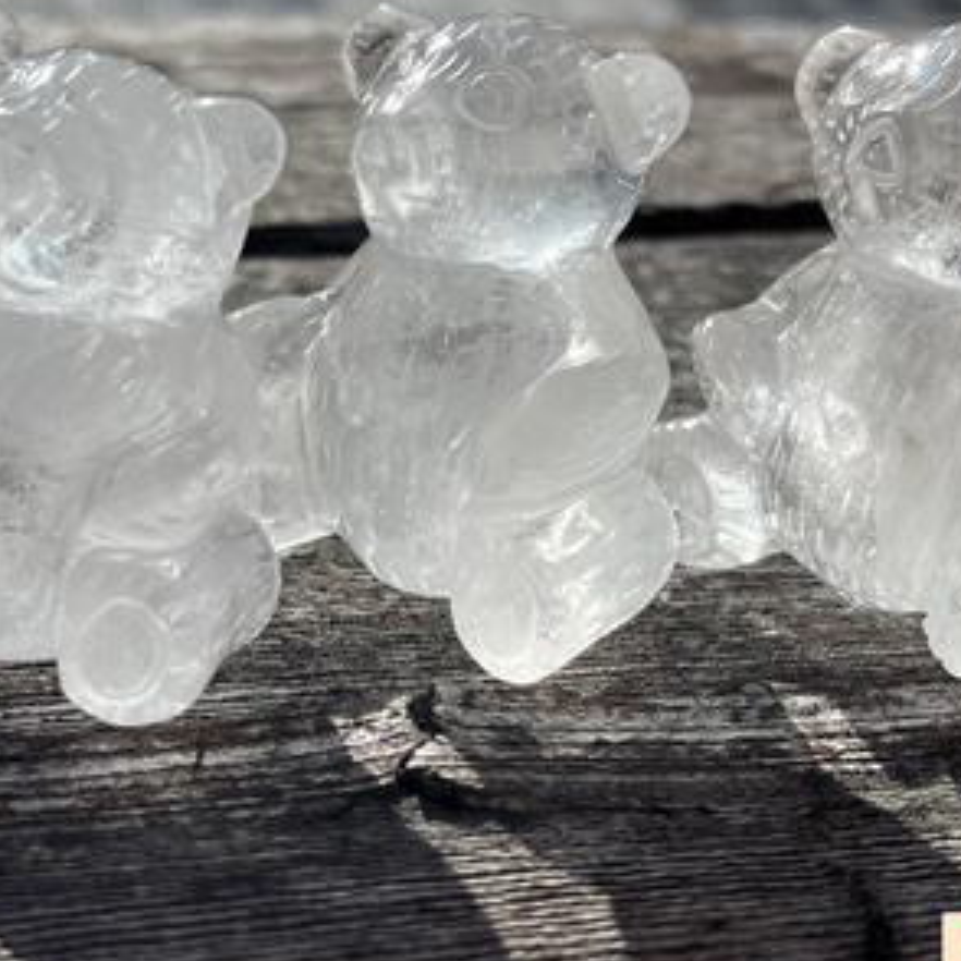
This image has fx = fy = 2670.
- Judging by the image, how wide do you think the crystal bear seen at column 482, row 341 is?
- about 25 mm
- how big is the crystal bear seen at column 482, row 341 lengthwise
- about 37 mm
